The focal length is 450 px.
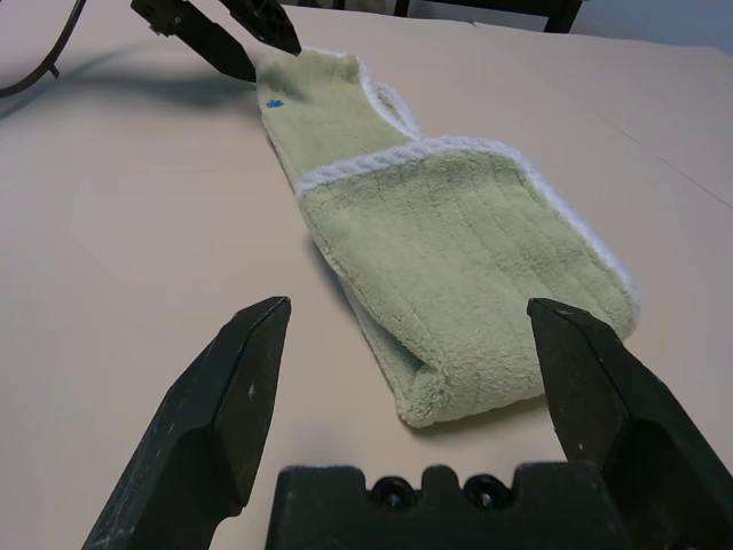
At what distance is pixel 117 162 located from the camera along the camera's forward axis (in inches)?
10.55

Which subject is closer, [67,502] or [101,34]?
[67,502]

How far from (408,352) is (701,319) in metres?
0.195

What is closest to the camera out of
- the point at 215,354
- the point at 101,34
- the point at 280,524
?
the point at 280,524

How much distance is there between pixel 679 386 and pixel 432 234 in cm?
14.3

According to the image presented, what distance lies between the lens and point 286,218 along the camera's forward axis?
261 mm

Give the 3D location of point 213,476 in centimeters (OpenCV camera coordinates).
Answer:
(-2.7, 3.6, 8.2)

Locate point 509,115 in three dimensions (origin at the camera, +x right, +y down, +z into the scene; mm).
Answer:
(144, -162, 440)

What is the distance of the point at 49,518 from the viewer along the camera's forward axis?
0.134 metres

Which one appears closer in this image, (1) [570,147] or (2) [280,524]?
(2) [280,524]

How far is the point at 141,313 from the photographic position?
0.194m

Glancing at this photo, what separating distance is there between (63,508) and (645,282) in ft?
1.024

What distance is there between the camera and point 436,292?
189 millimetres

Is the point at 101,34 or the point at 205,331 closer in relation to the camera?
the point at 205,331

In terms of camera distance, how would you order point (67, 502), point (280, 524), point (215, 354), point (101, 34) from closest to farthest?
point (280, 524) → point (215, 354) → point (67, 502) → point (101, 34)

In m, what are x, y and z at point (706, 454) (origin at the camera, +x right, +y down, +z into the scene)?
(0.054, 0.027, 0.070)

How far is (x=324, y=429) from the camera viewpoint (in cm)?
17.3

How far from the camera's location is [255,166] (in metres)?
0.292

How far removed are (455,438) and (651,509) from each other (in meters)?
0.107

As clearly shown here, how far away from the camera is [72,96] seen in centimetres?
31.2

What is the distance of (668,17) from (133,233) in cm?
169.8

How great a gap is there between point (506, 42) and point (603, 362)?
0.690 m

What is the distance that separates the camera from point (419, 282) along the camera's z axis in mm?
192
